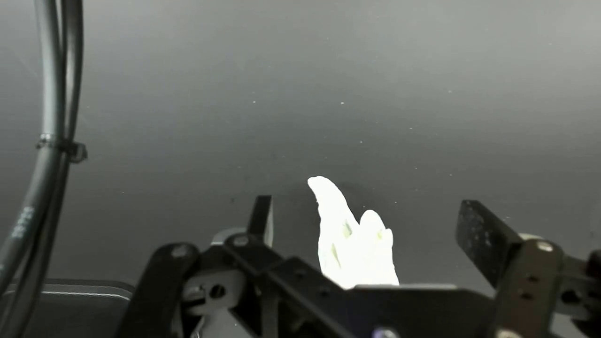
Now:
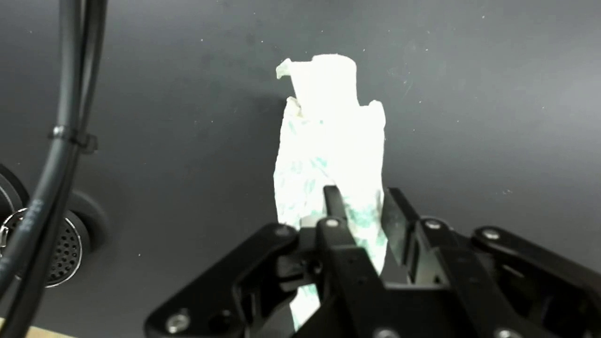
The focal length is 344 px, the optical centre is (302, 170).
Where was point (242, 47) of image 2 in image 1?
[270, 164]
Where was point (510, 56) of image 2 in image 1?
[481, 114]
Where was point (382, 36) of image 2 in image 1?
[373, 128]
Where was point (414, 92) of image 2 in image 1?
[409, 161]
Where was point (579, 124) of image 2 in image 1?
[555, 150]
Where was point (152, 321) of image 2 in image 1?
on the gripper
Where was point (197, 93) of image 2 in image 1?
[246, 204]
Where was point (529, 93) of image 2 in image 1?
[505, 138]
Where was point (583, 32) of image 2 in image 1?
[539, 78]
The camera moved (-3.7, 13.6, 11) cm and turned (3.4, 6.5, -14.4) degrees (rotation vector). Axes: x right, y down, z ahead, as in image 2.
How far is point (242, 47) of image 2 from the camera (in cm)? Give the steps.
Same point in image 1: (270, 164)
Lens distortion: small
Corrected for the turn = (270, 164) rotated by (-3.4, -6.5, 14.4) degrees = (230, 171)
Parallax in y = 171 − 47 = 124 px
Pixels from centre = 171 − 170 = 1 px
Depth = (focal length × move down − pixels from centre × move ahead) / parallax = (344 × 13.6 − 1 × 11) / 124 = (4678.4 − 11) / 124 = 4667.4 / 124 = 37.6 cm
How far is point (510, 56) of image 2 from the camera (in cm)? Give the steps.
Same point in image 1: (481, 114)
Lens distortion: small
Corrected for the turn = (481, 114) rotated by (-3.4, -6.5, 14.4) degrees = (439, 176)
Parallax in y = 176 − 56 = 120 px
Pixels from centre = 176 − 170 = 6 px
Depth = (focal length × move down − pixels from centre × move ahead) / parallax = (344 × 13.6 − 6 × 11) / 120 = (4678.4 − 66) / 120 = 4612.4 / 120 = 38.4 cm
